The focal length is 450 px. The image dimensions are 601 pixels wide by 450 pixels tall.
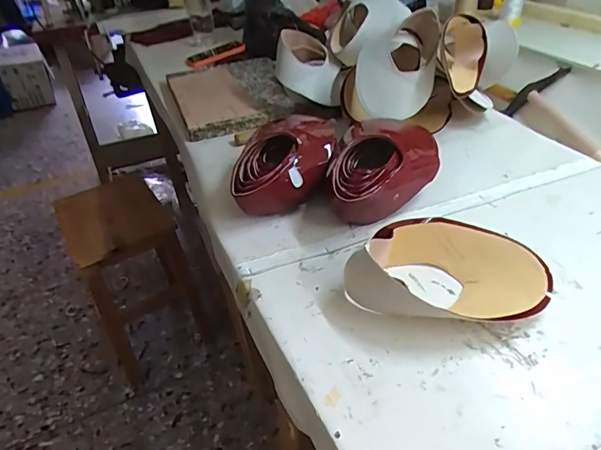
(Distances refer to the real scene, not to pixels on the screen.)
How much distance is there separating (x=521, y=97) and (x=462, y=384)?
2.444 ft

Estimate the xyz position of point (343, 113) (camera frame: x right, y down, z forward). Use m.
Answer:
(0.087, -0.227, 0.913)

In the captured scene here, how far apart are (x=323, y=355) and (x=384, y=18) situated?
28.53 inches

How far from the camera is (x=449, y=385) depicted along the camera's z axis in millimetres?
439

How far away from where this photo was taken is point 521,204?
0.667 m

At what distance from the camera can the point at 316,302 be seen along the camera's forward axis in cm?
53.4

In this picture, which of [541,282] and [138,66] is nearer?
[541,282]

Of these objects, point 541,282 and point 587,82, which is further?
point 587,82

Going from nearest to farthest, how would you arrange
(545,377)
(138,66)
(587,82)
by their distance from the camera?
(545,377), (587,82), (138,66)

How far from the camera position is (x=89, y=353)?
1.377 meters

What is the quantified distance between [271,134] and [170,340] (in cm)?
93.8

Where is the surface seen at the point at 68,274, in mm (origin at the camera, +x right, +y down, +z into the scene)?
(-869, 186, 1684)

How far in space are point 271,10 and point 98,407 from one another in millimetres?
1260

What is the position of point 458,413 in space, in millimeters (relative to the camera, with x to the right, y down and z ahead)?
(147, 176, 419)

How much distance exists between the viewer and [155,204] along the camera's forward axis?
125.1 centimetres

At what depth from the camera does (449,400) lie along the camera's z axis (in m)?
0.428

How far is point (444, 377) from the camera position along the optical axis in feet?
1.461

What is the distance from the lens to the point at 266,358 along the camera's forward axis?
53.4cm

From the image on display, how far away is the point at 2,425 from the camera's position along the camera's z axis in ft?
3.913

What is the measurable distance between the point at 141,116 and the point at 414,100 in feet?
7.183

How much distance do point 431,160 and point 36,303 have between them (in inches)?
57.04

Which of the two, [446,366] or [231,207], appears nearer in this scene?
[446,366]

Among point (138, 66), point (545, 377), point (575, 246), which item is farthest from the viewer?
point (138, 66)
